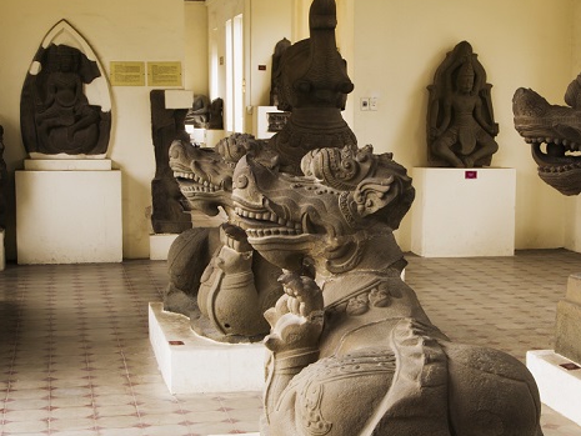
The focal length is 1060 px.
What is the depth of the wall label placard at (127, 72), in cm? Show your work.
Edge pixels: (109, 73), (145, 73)
Actual size ~ 37.4 cm
Apparent size = 145 - 109 = 36 px
Distance = focal length * actual size / apparent size = 1060 * 37.4 / 36 = 1101.2 cm
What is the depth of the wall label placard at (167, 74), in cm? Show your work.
Edge pixels: (147, 74), (182, 74)
Actual size ~ 36.5 cm
Apparent size = 182 - 147 = 35 px
Distance = focal length * actual size / apparent size = 1060 * 36.5 / 35 = 1105.4 cm
